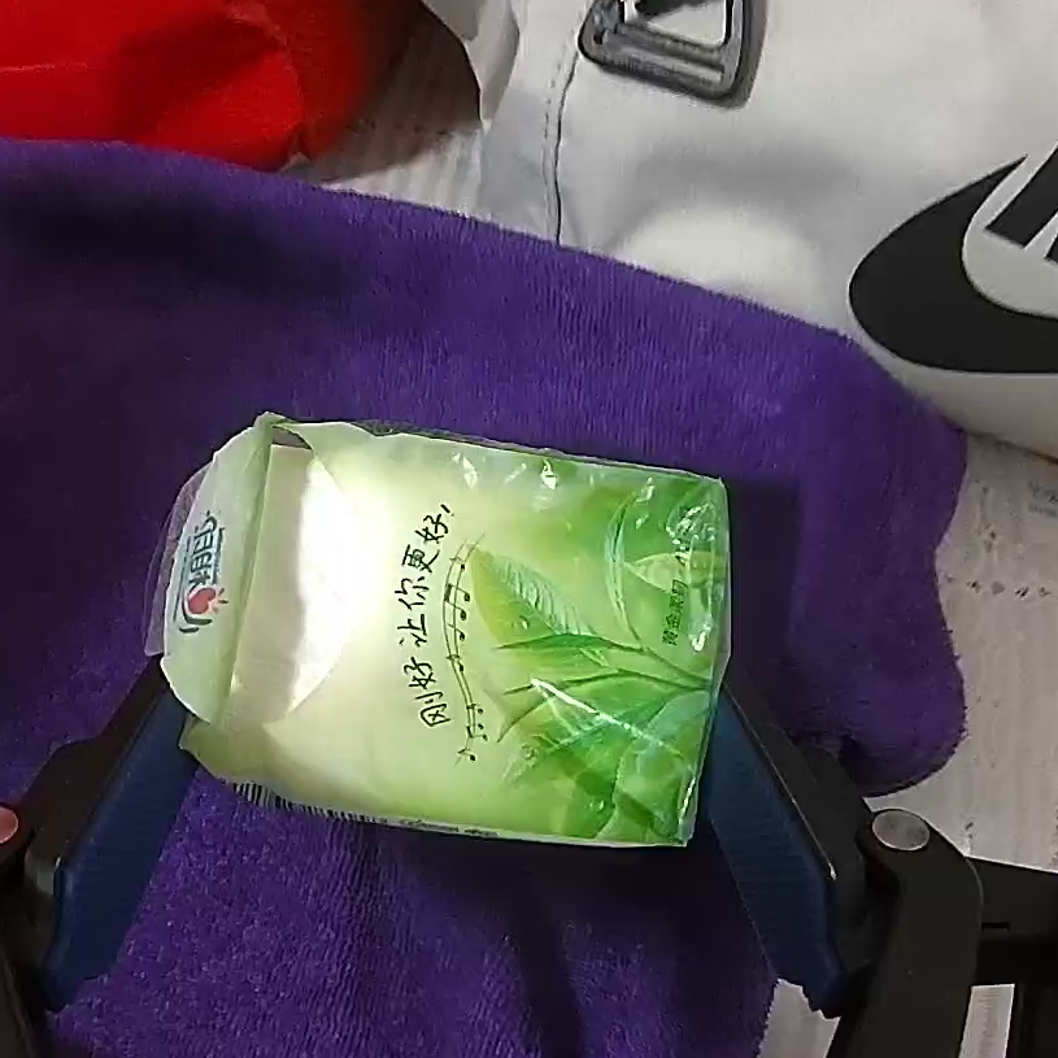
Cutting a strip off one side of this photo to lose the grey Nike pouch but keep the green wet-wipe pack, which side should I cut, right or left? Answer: Right.
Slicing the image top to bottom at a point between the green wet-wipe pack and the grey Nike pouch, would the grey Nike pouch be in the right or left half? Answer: Right.
